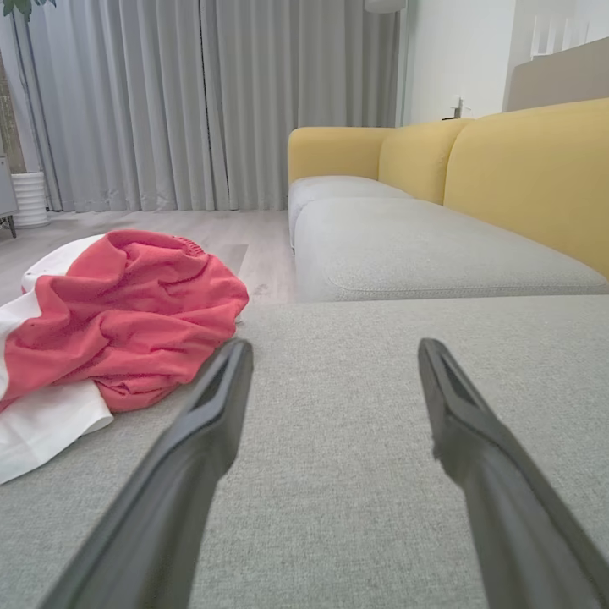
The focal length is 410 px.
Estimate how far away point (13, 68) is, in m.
3.033
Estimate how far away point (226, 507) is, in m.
0.219
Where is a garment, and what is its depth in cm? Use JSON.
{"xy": [118, 320], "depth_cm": 29.2}
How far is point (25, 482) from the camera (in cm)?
23.3
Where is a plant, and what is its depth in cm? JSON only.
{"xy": [6, 117], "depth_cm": 266.1}
